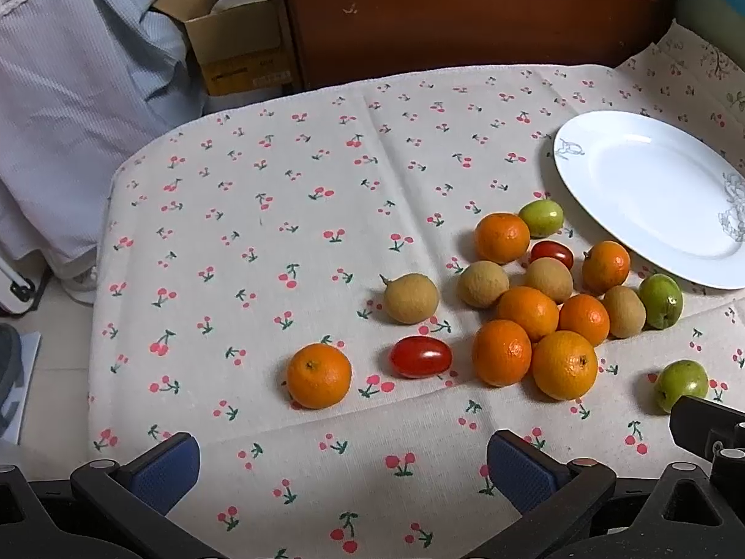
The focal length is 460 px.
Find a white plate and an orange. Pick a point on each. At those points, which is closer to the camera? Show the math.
White plate: at (668, 197), depth ≈ 28.4 cm
Orange: at (502, 346), depth ≈ 20.5 cm
Depths: 20.5 < 28.4
Answer: orange
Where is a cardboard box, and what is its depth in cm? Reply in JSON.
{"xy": [237, 45], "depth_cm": 52.1}
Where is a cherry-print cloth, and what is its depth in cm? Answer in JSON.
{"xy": [257, 225], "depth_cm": 31.0}
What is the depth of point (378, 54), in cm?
43.2
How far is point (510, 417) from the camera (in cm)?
21.2
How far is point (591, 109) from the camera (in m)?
0.362
